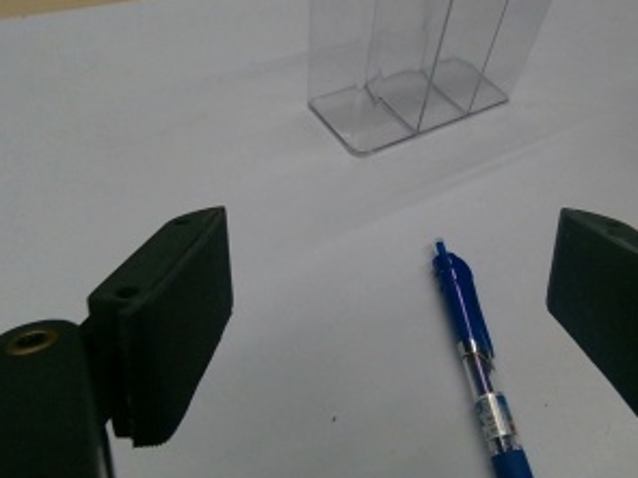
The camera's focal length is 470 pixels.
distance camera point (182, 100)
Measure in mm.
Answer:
286 mm
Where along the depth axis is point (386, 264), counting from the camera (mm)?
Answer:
216 mm
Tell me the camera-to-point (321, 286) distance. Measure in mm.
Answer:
208 mm
